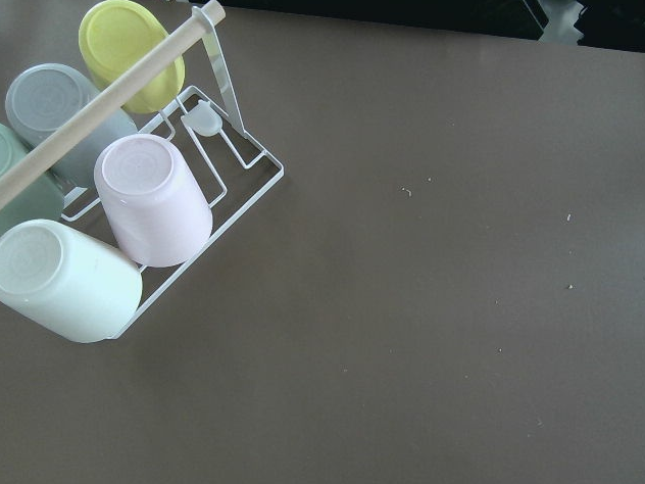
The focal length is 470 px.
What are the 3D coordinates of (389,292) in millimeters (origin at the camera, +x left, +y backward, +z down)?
(-65, -460, 49)

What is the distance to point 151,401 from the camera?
427 mm

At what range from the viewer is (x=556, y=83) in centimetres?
52.0

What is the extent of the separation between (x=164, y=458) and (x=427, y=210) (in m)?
0.337

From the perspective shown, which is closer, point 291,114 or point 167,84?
point 167,84

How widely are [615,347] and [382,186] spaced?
0.276 metres

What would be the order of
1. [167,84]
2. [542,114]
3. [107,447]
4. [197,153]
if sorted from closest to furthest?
[167,84] → [107,447] → [197,153] → [542,114]

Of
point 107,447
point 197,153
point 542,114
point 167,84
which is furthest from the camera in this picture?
point 542,114

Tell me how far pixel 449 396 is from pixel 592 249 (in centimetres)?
21.0

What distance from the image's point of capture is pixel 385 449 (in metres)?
0.427

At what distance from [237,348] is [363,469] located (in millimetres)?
157

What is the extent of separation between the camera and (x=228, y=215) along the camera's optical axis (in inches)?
18.44

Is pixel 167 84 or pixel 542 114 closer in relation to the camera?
pixel 167 84

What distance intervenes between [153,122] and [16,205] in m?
0.181

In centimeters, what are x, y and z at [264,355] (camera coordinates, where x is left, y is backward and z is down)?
(5.4, -44.1, 10.6)

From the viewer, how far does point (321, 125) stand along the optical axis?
497 millimetres

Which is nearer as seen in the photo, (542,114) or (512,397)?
(512,397)

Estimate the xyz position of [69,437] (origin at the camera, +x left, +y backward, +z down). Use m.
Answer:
(0.223, -0.417, 0.172)

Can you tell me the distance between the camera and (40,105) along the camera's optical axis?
12.37 inches

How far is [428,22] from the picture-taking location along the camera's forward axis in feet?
1.719

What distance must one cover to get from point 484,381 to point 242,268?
0.253 metres

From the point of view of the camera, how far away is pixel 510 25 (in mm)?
518

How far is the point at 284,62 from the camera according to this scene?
1.676 ft
